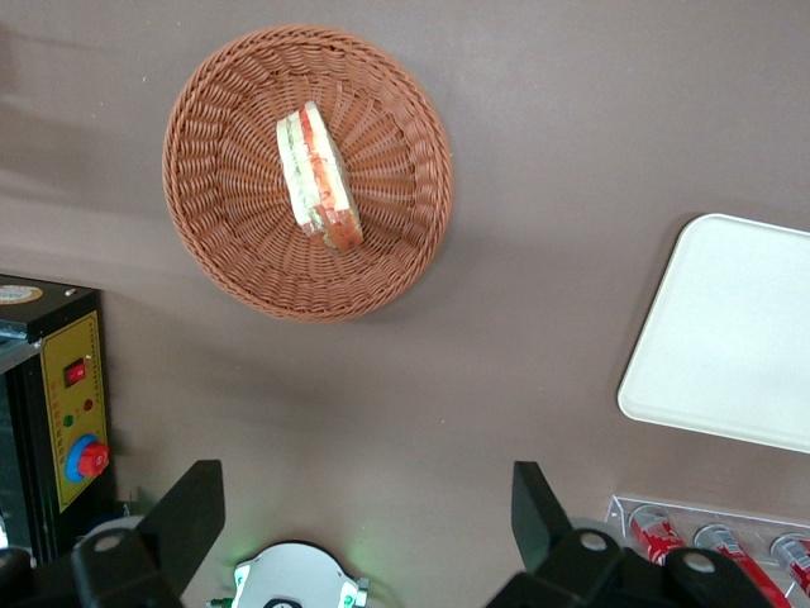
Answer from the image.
**Which side should I shove the basket at (x=209, y=240) from, left or right, so it slides out of the frame across the more distant side edge?**
Left.

**To get the basket at (x=209, y=240) more centred, should the arm rotate the camera a bit right?**
No.

